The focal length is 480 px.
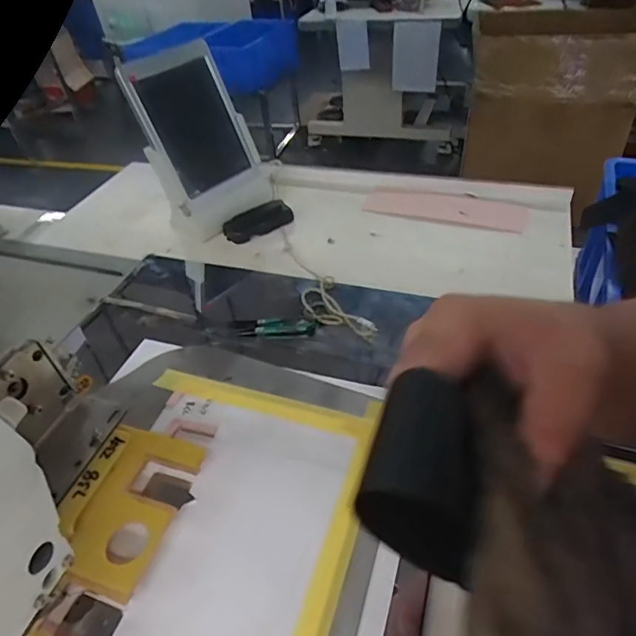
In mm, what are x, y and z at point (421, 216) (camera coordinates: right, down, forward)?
(157, -153, 725)

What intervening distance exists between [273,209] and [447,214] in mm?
266

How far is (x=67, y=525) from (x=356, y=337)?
32.0 centimetres

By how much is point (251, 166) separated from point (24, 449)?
0.613 meters

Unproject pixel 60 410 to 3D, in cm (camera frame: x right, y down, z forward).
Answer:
(-24.2, 8.7, 45.2)

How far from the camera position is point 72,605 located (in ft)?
1.197

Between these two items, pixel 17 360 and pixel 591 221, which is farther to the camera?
pixel 591 221

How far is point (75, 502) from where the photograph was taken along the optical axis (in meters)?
0.398

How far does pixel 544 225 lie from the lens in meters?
0.690

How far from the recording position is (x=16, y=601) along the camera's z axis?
10.77 inches

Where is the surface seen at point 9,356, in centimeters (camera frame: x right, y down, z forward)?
(-25.5, 3.2, 39.9)

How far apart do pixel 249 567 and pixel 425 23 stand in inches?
93.33

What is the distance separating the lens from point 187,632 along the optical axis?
1.128 ft

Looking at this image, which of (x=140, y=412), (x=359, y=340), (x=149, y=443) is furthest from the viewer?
(x=359, y=340)

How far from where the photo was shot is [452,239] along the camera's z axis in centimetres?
70.1

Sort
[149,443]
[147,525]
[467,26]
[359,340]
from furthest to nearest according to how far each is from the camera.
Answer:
[467,26] → [359,340] → [149,443] → [147,525]

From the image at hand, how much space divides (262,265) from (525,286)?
36.2cm

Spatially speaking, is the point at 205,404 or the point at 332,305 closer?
the point at 205,404

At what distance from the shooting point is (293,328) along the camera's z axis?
21.84 inches

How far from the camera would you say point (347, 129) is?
9.074 feet

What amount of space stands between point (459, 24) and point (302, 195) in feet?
6.506

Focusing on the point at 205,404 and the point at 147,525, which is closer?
the point at 147,525

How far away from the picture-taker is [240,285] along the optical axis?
0.655 m
